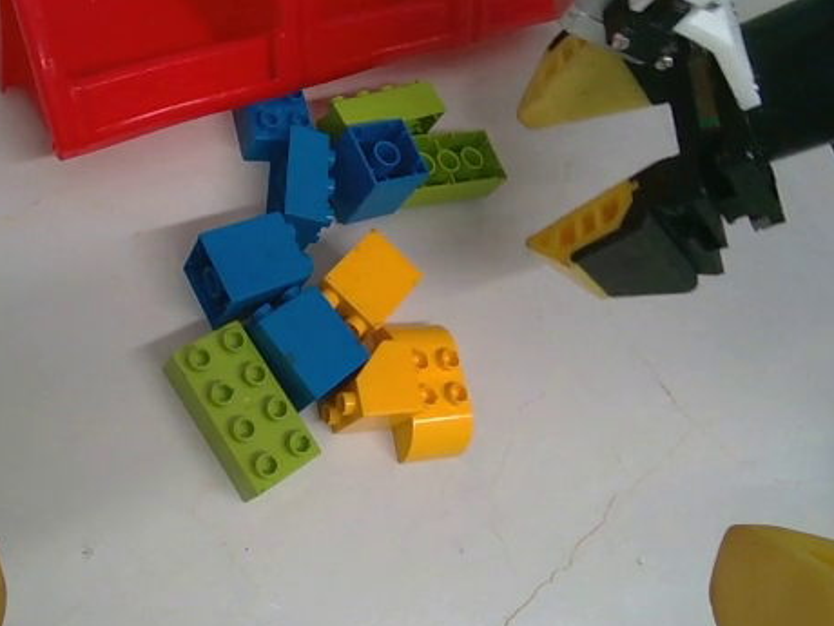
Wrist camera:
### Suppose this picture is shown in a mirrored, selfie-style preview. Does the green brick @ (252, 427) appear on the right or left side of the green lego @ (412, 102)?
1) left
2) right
2)

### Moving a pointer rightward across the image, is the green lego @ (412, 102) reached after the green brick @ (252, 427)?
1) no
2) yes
2)

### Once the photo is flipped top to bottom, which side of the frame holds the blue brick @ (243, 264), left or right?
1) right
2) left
2)

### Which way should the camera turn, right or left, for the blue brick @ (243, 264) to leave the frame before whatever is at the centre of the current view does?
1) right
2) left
1)

